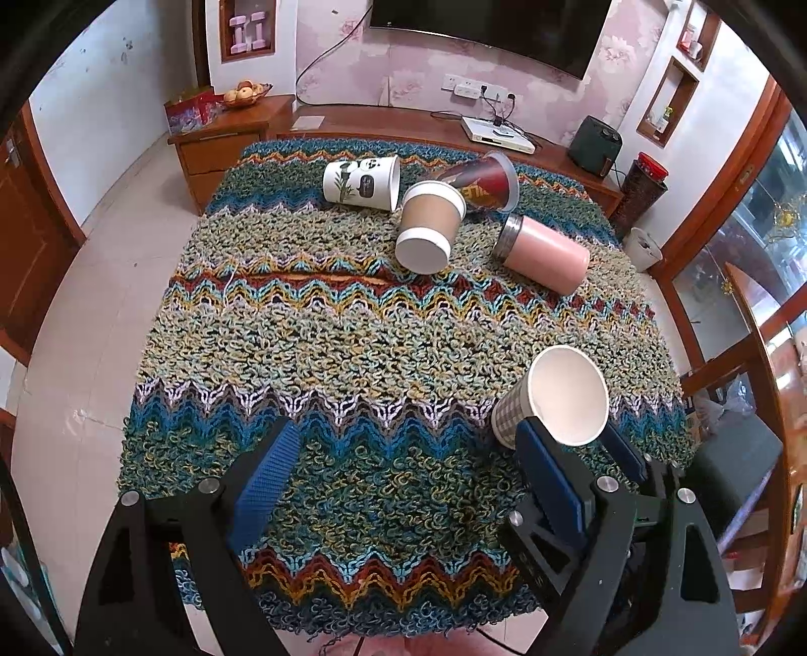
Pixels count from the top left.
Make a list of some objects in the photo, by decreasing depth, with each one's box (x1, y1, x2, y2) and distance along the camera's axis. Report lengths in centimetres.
white trash bin: [623, 227, 663, 272]; 138.5 cm
white router box: [462, 117, 535, 154]; 116.7 cm
fruit bowl: [220, 80, 273, 110]; 89.3 cm
white printed paper cup: [323, 155, 400, 211]; 32.5 cm
pink bottle: [493, 214, 590, 296]; 30.6 cm
brown paper cup: [395, 181, 466, 275]; 29.1 cm

